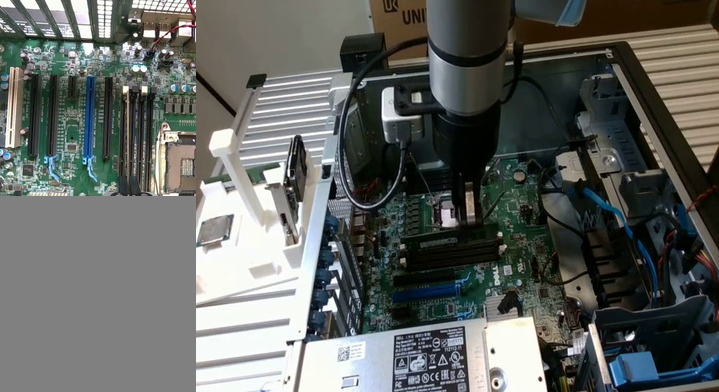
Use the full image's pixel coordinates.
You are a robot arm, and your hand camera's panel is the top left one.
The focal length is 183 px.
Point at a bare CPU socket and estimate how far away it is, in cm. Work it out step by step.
Location: (187, 161)
Edge pixels: (187, 193), (188, 143)
Size in pixels = √((188 − 187)² + (193 − 143)²) = 50 px
Actual size ≈ 5.9 cm
Distance from the camera = focal length × actual size ÷ size in pixels = 183 × 5.9 ÷ 50 = 21.6 cm
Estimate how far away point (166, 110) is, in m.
0.212
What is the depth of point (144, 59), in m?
0.217
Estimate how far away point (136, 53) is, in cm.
21.7
